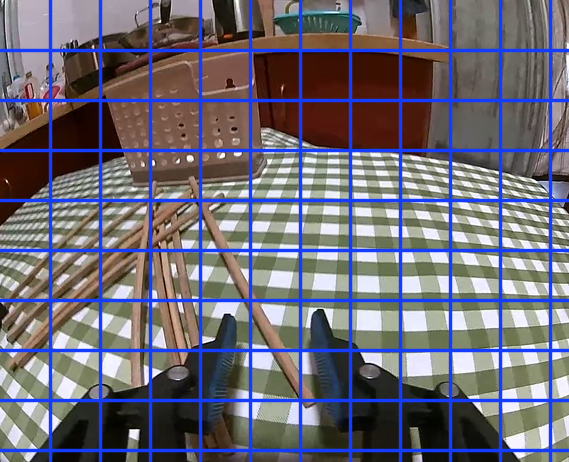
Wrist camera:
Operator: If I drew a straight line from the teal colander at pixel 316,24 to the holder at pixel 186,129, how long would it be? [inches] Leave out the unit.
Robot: 27.4
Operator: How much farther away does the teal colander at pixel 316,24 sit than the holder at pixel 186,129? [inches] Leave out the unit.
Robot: 15.3
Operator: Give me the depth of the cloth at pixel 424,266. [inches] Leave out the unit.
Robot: 6.9
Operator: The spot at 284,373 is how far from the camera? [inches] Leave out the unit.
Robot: 4.7
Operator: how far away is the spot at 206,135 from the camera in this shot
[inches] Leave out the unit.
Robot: 10.7
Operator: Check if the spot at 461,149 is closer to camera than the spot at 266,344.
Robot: no
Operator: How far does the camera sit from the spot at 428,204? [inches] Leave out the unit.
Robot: 9.4
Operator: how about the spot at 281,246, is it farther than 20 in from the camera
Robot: no
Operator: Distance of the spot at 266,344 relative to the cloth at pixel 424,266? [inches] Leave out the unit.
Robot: 4.8
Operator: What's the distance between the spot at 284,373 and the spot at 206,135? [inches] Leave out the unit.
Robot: 9.7
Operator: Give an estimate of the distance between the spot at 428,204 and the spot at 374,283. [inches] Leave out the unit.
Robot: 5.0
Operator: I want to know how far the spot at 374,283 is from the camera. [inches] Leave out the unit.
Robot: 6.6
